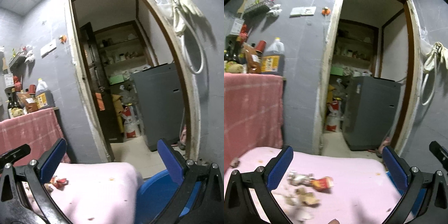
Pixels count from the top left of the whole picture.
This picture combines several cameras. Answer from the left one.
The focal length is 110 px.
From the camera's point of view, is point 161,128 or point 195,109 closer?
point 195,109

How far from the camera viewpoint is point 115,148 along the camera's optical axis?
1.41 metres

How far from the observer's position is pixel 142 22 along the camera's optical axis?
1266 mm

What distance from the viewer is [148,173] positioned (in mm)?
788

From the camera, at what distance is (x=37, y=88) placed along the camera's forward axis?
64.4 cm

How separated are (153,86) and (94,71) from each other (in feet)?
2.93

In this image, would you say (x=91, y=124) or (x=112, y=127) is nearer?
(x=91, y=124)

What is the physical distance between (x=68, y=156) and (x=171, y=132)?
1025mm

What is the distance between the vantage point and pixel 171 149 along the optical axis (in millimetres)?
84

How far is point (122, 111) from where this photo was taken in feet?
5.24

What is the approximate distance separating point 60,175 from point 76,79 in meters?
0.58

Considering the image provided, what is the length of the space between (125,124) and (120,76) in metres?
0.79

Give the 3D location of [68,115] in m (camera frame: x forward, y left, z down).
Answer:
(0.712, 0.311, 0.027)

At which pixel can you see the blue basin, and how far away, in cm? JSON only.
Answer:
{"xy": [155, 195], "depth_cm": 27.9}

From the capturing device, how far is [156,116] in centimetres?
96.6

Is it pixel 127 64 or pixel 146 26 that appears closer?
pixel 146 26

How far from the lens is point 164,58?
118.2 cm

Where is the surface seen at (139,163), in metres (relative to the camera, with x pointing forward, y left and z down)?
(0.962, -0.285, 0.518)
